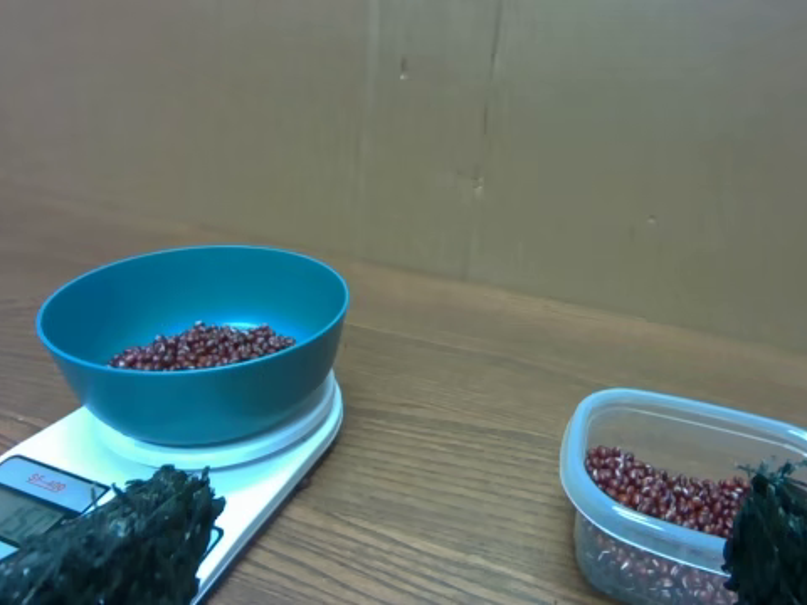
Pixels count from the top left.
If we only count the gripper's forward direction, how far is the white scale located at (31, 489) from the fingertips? 14.5 centimeters.
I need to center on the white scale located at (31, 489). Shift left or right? Left.
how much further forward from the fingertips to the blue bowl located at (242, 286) 30.0 centimeters.
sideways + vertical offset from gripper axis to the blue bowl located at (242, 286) Left 17.9 centimeters, down 8.8 centimeters.
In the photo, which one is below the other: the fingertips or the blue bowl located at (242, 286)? The fingertips.
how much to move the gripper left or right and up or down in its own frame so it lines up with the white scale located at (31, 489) Left 23.9 centimeters, down 13.9 centimeters.
